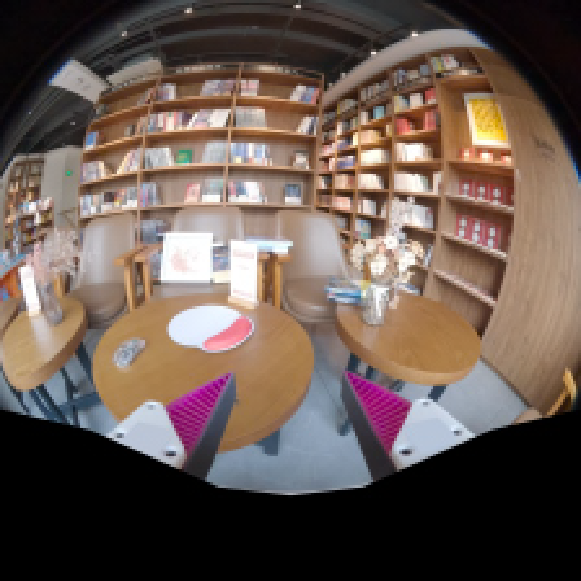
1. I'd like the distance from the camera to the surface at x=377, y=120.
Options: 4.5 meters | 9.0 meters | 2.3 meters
2.3 meters
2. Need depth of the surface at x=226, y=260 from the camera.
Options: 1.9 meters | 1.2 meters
1.2 meters
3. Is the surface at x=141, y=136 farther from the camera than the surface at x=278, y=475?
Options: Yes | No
Yes
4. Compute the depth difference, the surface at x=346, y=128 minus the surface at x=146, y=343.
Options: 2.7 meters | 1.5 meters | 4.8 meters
2.7 meters
